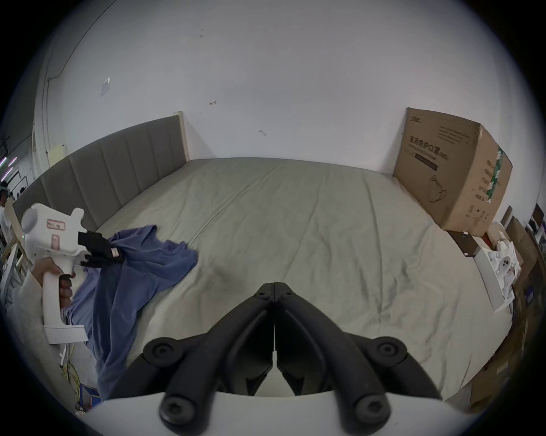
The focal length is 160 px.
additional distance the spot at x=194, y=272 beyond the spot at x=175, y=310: 78 mm
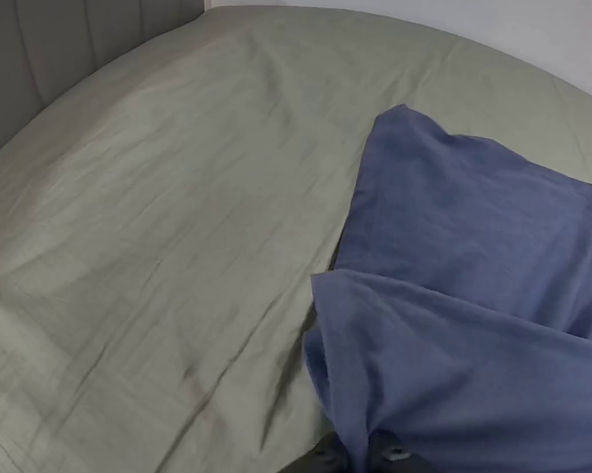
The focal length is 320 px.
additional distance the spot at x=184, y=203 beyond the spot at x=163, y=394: 94 mm
